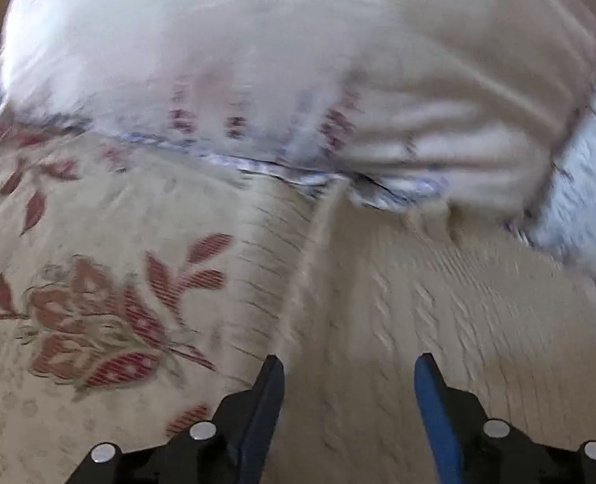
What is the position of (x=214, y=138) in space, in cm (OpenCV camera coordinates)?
(-5.9, -7.2, 23.1)

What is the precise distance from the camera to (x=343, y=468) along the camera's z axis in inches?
4.85

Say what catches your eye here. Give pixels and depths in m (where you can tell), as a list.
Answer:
- cream cable-knit garment [438,306]
- floral bedspread [68,261]: 0.160 m

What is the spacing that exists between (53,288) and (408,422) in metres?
0.190

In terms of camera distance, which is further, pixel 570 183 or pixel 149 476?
pixel 570 183

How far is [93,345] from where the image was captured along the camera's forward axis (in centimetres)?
13.5

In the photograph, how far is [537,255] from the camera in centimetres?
30.7

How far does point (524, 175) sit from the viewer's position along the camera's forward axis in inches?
10.40

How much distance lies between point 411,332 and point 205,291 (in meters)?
0.118

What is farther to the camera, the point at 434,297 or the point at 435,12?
the point at 434,297

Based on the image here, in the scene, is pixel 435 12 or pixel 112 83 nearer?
pixel 435 12

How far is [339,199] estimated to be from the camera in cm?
25.6

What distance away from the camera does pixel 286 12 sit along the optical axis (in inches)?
6.74

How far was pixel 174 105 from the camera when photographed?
20.7cm

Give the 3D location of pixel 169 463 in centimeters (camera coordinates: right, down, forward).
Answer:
(-3.2, 4.9, 6.4)

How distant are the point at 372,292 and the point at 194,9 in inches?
8.00

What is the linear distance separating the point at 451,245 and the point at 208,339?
207 mm

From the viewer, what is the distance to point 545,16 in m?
0.180
